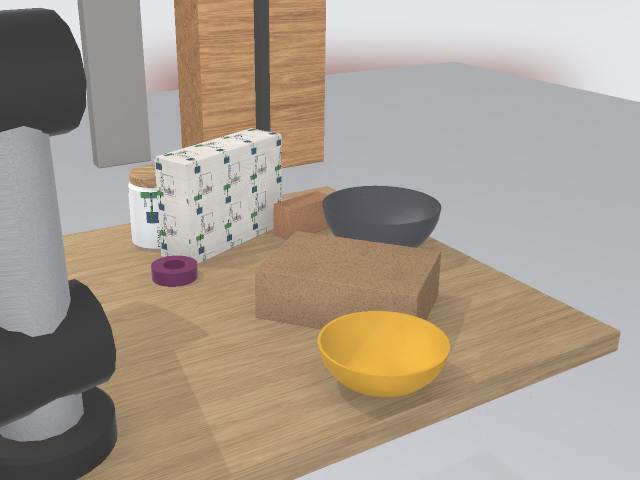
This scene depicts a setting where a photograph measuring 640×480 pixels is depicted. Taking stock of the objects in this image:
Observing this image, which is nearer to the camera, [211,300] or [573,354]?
[573,354]

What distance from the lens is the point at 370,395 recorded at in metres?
0.801

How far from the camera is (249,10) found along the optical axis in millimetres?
3632

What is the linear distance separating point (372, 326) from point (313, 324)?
3.56 inches

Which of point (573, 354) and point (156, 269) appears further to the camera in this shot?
point (156, 269)

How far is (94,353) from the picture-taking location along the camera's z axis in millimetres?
687

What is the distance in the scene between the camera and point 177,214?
110.7 centimetres

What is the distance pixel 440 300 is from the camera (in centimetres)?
103.3

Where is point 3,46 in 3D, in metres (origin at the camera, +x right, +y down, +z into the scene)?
(-0.231, -0.141, 0.574)

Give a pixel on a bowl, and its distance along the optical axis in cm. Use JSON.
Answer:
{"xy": [383, 352], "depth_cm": 88.7}

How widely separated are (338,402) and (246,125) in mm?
3116

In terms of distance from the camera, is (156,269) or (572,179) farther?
(572,179)

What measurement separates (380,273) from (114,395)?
0.339 m

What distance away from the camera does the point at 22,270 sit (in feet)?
2.074

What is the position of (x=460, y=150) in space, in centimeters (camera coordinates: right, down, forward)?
(78.0, -49.7, 437.1)

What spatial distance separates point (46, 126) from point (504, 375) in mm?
541

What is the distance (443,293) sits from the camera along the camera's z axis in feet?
3.453

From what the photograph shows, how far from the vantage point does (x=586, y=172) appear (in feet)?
13.159
